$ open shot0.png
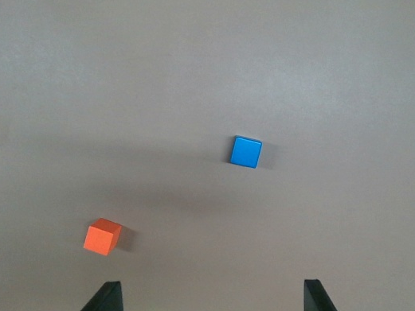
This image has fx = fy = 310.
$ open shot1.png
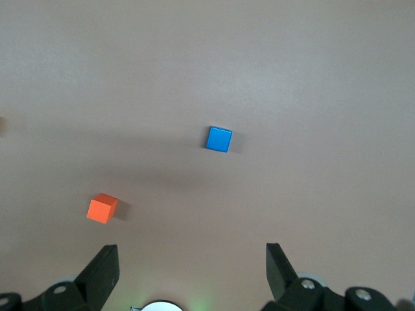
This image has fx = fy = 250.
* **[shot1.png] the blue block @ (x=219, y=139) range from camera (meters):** 0.571
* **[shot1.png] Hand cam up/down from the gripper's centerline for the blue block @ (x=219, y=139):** up
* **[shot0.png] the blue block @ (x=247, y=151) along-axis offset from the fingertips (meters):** 0.416
